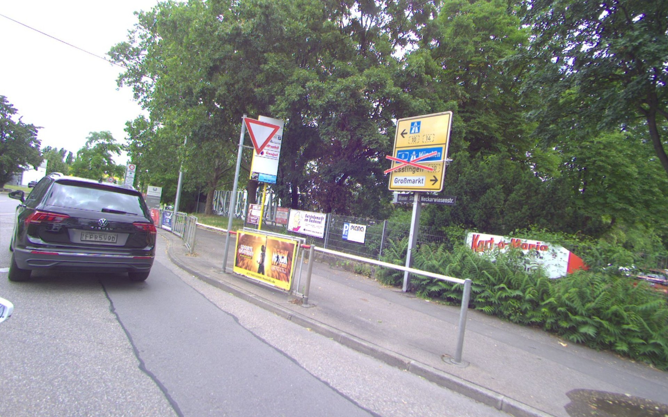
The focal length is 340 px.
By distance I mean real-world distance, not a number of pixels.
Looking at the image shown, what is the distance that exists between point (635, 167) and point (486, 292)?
26.4m

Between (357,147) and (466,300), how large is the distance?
8539 mm

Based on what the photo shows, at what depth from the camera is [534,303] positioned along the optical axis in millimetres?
6353

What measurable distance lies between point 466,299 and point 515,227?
1.96 m

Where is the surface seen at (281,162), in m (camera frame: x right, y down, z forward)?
(-2.48, -2.45, 15.79)

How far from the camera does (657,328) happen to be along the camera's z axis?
503 centimetres

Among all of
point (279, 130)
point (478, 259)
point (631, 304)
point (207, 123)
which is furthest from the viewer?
point (207, 123)

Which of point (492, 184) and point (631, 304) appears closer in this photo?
point (631, 304)

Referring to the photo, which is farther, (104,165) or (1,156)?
(104,165)

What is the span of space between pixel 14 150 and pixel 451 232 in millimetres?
59050

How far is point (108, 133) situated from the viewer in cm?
6447

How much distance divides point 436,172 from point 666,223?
25.9 m

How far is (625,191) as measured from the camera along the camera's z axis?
26.5 meters

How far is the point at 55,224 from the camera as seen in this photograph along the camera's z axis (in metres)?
4.63

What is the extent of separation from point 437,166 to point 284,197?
33.4ft

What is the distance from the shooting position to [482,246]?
7.34 m

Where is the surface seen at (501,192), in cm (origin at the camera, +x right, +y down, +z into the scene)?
(368, -55, 764)

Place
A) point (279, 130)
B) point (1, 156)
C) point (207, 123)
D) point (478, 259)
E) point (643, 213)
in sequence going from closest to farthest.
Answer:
point (478, 259) < point (279, 130) < point (207, 123) < point (643, 213) < point (1, 156)

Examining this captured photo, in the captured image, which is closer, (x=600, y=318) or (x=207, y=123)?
(x=600, y=318)

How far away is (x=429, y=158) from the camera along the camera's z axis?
7.88 m

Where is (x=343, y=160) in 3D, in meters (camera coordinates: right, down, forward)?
(0.34, -2.32, 14.35)

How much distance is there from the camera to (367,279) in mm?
9414

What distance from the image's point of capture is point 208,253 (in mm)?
10615
